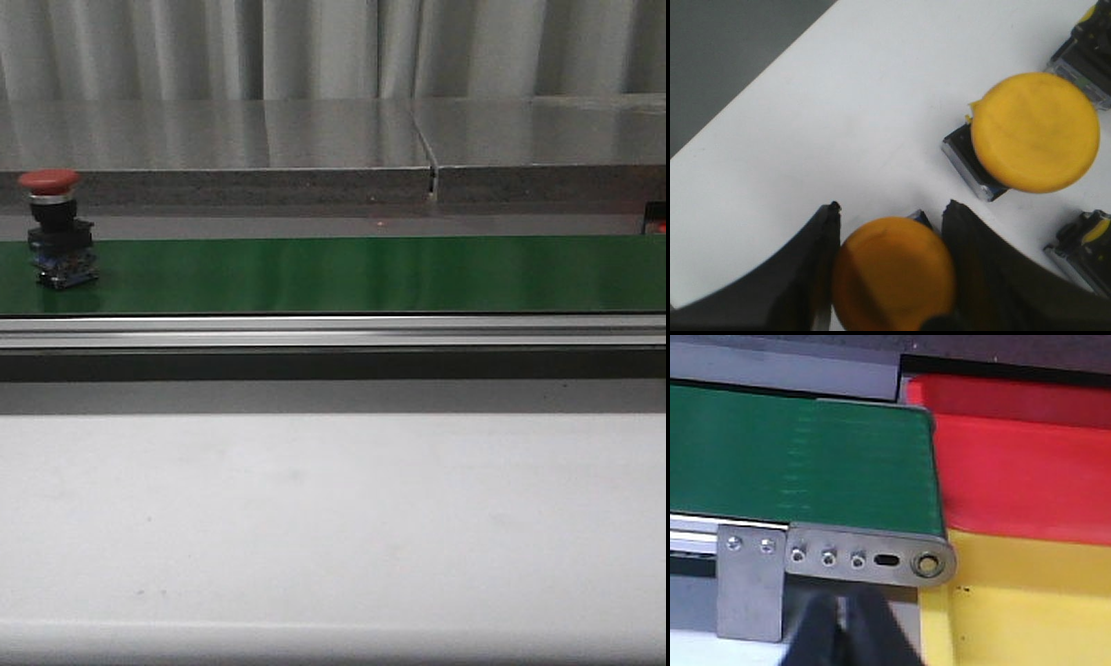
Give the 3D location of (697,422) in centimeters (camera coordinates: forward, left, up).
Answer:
(42.3, 11.6, 4.7)

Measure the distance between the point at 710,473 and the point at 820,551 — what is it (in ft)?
0.26

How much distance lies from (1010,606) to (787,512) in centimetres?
14.4

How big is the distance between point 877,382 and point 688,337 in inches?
6.67

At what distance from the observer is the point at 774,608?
36.0 centimetres

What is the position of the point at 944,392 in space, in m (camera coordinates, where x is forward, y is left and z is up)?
(0.628, -0.047, 0.094)

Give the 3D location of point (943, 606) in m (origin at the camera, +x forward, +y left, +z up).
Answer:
(0.361, -0.026, -0.052)

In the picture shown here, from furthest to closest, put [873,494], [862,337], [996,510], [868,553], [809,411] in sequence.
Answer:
[862,337], [996,510], [809,411], [873,494], [868,553]

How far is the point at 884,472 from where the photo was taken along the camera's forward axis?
1.296 feet

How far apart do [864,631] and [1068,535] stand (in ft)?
1.14

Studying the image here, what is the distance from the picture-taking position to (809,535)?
33.9cm

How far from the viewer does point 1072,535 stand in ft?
1.41

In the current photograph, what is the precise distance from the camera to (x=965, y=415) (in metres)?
0.64

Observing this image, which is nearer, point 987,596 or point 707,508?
point 707,508

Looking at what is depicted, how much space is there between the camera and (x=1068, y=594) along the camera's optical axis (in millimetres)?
429

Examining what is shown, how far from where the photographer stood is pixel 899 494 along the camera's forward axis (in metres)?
0.38

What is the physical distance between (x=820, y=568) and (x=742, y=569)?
0.04m

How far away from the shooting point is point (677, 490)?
35.3 cm

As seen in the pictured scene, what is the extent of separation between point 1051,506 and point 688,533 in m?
0.27

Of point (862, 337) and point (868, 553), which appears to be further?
point (862, 337)

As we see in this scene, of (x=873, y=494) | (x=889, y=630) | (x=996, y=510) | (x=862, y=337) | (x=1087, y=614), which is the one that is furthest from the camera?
(x=862, y=337)

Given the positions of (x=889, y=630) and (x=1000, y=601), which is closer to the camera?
(x=889, y=630)

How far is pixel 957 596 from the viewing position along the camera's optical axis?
41.8 cm
